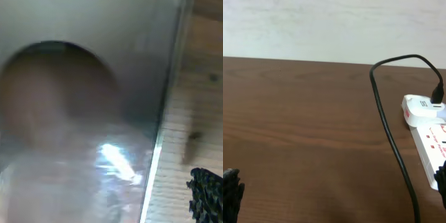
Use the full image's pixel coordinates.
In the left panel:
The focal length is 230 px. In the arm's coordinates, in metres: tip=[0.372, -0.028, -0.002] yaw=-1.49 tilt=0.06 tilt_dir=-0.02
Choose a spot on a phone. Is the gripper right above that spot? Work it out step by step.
Phone: pixel (64, 115)
Where the gripper would land: (84, 166)
Offset right in the picture ≈ -0.009 m
Offset up in the picture ≈ 0.027 m
Picture right, in the arm's axes = (cos(yaw), sin(yaw)) = (cos(-1.49), sin(-1.49)) = (0.081, -0.997)
Picture up, in the arm's axes = (-sin(yaw), cos(yaw)) = (0.997, 0.081)
Move = offset right · picture right + offset up · picture up = -0.009 · (0.081, -0.997) + 0.027 · (0.997, 0.081) = (0.026, 0.011) m
New position = tip + move = (0.372, -0.028) + (0.026, 0.011) = (0.398, -0.017) m
Length of the move = √(0.026² + 0.011²) = 0.028 m
Lined up (within 0.02 m)? 0.028 ≥ 0.02, so no
